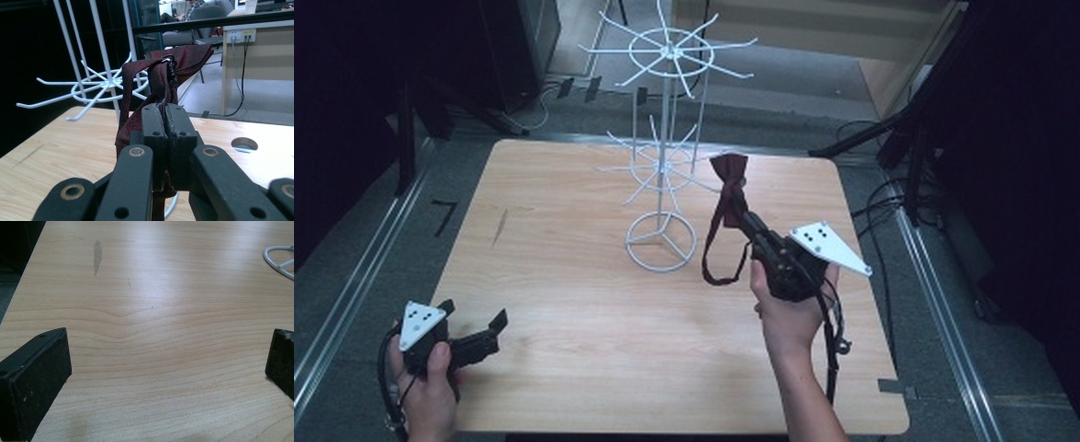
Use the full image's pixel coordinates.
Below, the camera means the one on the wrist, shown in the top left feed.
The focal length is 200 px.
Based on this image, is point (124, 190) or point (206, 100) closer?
point (124, 190)

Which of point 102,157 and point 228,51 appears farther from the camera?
point 228,51

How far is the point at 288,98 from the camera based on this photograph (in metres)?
1.752

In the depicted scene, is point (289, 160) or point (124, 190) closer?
point (124, 190)

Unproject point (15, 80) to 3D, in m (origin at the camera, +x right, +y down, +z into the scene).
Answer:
(-0.688, -0.156, 1.030)

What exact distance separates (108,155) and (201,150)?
39.3 centimetres

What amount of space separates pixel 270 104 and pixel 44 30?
1.804m

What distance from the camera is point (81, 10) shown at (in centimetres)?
126.3

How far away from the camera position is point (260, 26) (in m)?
1.222

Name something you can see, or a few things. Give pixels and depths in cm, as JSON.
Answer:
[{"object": "dark red fabric", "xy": [160, 76], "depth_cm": 12.6}]

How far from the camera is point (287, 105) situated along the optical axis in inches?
65.35

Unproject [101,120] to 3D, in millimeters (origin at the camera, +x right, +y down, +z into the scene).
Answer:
(-133, 31, 583)

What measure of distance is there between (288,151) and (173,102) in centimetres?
36.0

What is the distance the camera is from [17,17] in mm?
1018

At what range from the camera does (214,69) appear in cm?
262.1

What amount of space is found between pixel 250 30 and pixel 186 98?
928mm

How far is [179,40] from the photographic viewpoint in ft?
9.057

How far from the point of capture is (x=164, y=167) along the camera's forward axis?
3.34 inches
